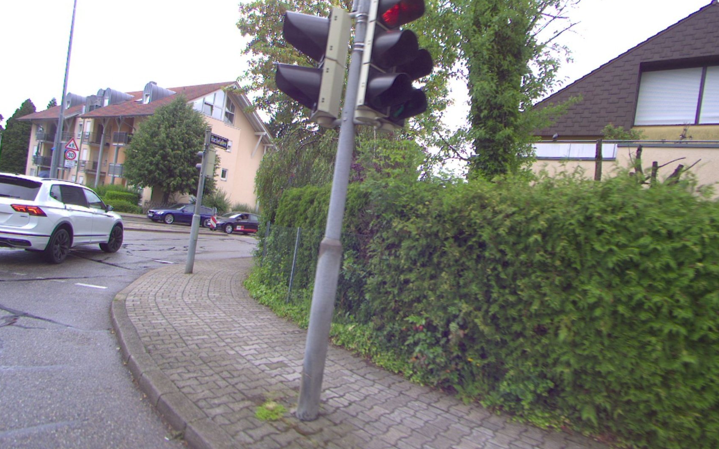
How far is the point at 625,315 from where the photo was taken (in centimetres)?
313

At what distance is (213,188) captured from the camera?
33.3 m

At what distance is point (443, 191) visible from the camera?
444 cm

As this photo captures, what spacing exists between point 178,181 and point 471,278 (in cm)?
3075

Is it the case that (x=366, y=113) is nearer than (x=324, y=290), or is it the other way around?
(x=366, y=113)

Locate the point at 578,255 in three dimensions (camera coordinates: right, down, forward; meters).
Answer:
(1.75, 0.24, 3.33)

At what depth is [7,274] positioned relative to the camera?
23.2 feet

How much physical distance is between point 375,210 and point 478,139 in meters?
2.17

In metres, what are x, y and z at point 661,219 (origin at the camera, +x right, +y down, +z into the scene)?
(2.18, -0.03, 3.02)

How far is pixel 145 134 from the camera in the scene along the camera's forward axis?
30.2 m

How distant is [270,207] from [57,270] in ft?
15.6

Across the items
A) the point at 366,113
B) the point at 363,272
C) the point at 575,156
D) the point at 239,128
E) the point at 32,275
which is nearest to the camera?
the point at 366,113

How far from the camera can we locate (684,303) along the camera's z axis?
292 cm

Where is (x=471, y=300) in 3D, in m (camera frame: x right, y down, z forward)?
(1.01, 0.66, 3.75)

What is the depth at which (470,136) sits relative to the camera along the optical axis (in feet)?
19.9

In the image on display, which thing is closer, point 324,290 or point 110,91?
point 324,290

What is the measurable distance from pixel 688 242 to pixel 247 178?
43711 millimetres

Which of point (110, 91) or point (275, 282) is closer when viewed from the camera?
point (275, 282)

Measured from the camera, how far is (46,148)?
49.6 metres

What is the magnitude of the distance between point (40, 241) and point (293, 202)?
4.83 metres

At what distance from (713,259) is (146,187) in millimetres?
38975

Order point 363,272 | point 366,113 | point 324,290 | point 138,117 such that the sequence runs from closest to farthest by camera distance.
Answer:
point 366,113, point 363,272, point 324,290, point 138,117

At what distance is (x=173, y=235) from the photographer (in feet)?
61.0
